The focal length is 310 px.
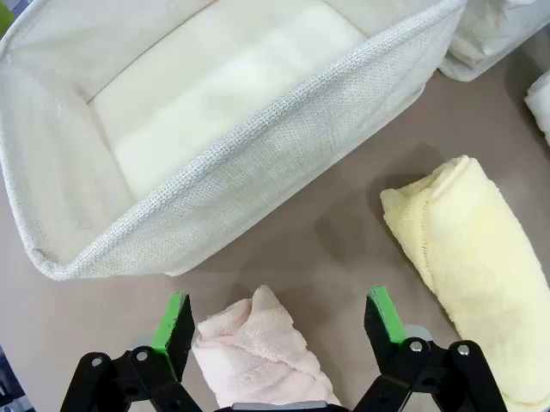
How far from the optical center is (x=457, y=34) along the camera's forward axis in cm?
19.2

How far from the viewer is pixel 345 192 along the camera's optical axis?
24.0 cm

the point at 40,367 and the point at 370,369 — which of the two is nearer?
the point at 370,369

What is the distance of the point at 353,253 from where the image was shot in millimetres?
234

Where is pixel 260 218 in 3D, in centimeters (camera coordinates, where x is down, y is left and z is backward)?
(0.6, 1.1, -24.2)

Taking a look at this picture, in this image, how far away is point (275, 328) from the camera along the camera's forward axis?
18.1 cm

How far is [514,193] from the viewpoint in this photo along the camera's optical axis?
0.220m

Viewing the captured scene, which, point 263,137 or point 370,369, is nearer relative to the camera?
point 263,137

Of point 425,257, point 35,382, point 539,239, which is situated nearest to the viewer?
point 425,257

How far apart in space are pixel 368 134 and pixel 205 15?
20.3 cm

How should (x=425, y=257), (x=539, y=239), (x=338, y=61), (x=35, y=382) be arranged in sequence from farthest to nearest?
1. (x=35, y=382)
2. (x=539, y=239)
3. (x=425, y=257)
4. (x=338, y=61)

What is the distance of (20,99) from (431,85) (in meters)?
0.339

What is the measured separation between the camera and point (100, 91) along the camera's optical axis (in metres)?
0.273

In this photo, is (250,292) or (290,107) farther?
(250,292)

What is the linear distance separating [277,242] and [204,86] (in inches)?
5.97

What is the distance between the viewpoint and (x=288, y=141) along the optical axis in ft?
0.437

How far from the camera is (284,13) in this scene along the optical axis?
0.260m

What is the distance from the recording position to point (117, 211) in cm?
22.4

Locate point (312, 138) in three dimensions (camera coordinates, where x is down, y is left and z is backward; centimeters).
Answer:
(-3.5, -1.8, -14.7)

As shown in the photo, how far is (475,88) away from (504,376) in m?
0.248

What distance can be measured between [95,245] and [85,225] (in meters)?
0.084

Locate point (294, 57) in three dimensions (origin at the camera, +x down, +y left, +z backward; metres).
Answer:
(-0.135, -0.017, -0.253)

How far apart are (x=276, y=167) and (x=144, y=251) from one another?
77 mm
